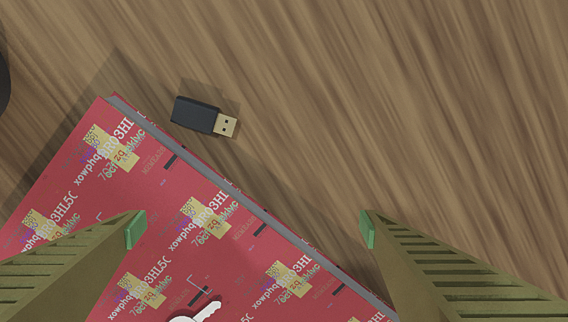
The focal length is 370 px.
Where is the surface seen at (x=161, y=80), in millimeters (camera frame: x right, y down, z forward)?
(-73, -48, 220)

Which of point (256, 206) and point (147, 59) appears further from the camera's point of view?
point (256, 206)

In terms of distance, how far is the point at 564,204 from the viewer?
252mm

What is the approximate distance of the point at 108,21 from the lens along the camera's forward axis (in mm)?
210

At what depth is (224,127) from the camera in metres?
0.222

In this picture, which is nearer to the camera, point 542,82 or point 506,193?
point 542,82

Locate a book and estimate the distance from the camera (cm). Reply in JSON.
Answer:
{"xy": [183, 233], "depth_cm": 22.7}

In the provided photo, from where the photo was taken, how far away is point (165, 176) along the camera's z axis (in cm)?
21.6

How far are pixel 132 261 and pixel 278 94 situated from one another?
0.138 meters

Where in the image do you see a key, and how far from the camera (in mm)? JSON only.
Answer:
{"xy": [199, 314], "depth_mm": 241}

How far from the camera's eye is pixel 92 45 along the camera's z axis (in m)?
0.214

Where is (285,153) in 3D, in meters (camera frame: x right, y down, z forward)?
(0.001, -0.004, 0.236)

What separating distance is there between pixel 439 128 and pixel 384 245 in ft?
0.448

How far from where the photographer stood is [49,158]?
23.3cm

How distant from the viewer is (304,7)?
211 mm

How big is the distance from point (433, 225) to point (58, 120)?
0.823ft

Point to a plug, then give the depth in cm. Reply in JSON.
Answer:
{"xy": [202, 117], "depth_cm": 21.7}

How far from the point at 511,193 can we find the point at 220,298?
205 millimetres

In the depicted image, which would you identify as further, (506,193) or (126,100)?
(506,193)

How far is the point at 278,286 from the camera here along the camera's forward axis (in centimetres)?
24.0
